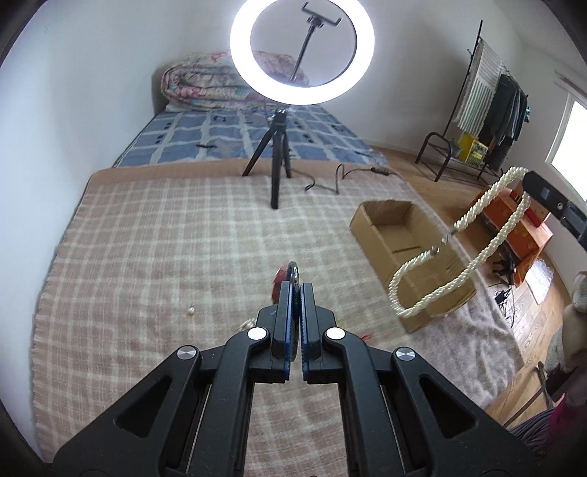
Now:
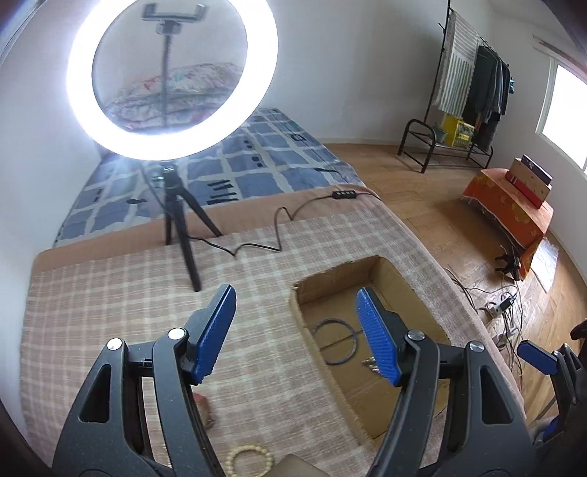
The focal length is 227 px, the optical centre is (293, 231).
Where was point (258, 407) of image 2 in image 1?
[332, 289]
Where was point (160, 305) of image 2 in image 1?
[244, 213]
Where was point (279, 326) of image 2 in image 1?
[343, 237]
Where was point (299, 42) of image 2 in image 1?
[343, 47]
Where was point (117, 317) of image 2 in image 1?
[200, 218]
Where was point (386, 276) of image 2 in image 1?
[415, 217]
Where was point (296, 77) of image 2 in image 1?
hidden
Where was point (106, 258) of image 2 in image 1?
[184, 178]
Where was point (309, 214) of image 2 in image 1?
[356, 177]
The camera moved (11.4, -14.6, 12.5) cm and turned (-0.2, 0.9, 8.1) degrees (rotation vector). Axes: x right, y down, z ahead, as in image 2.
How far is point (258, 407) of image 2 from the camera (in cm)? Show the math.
In image 1: (332, 289)
Lens distortion: too large to triangulate
Depth: about 22.6 cm
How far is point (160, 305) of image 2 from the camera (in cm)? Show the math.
In image 1: (244, 213)
Lens distortion: too large to triangulate
Depth: about 31.5 cm
